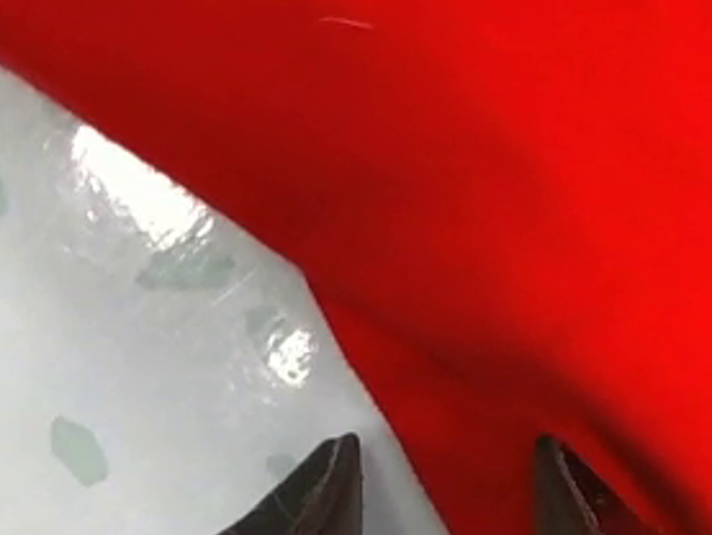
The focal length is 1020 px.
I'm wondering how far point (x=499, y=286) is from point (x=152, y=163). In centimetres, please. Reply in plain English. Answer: approx 5.3 centimetres
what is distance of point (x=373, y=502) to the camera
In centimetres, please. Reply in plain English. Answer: 15.5 centimetres or so.
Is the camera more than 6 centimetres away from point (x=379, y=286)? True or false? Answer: true
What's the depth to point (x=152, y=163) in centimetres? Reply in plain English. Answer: Its depth is about 14.9 centimetres.
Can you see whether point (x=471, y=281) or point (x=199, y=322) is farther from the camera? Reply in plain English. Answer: The farther one is point (x=199, y=322).
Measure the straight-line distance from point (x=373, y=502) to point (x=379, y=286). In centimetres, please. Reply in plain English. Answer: That's roughly 3.7 centimetres.
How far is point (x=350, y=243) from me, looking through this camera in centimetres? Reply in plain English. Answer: Somewhere near 14.0 centimetres.
